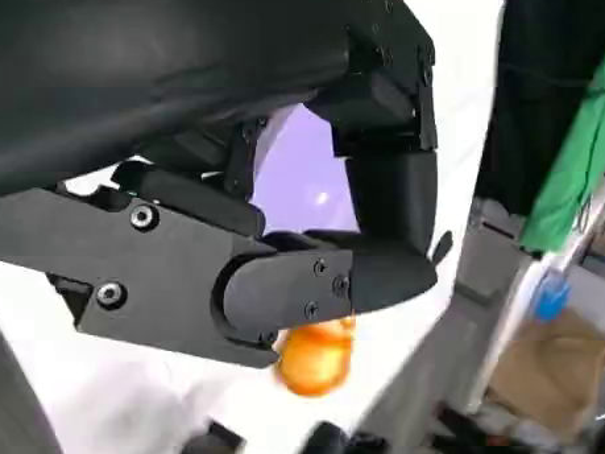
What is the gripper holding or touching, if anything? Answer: Possibly the purple object behind its fingers
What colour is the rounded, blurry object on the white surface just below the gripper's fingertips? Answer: It is orange.
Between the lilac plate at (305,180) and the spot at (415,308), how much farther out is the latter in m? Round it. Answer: 0.37 meters.
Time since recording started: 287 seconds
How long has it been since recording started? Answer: 287 seconds
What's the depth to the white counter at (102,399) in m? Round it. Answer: 0.31 meters.
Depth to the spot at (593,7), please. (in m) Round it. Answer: 0.66 meters.
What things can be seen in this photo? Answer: A black and grey robot gripper, a purple object, an orange object, a white surface, some green material, and a blurry brown and blue area at the right.
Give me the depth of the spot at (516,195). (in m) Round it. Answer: 0.90 meters.
